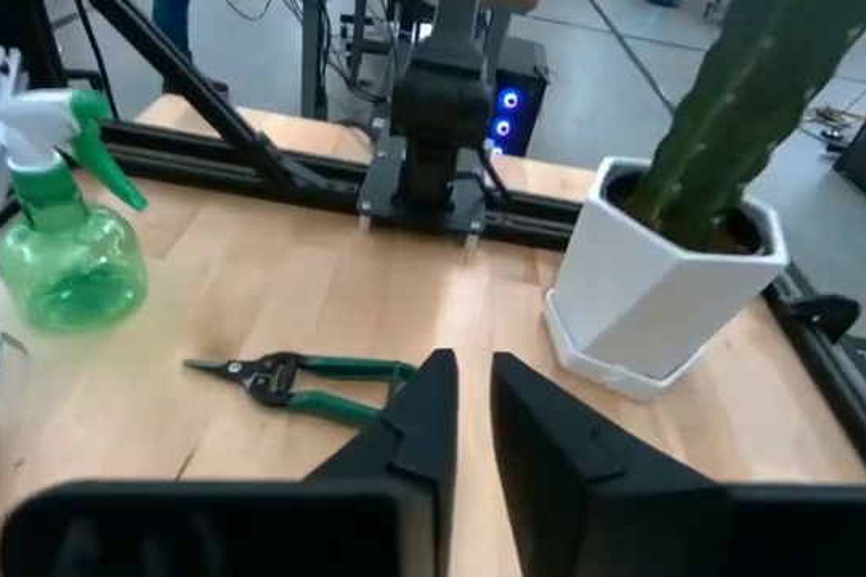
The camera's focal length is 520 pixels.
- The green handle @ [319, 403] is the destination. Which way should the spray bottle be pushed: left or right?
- Right
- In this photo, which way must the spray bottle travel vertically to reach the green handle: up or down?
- Down
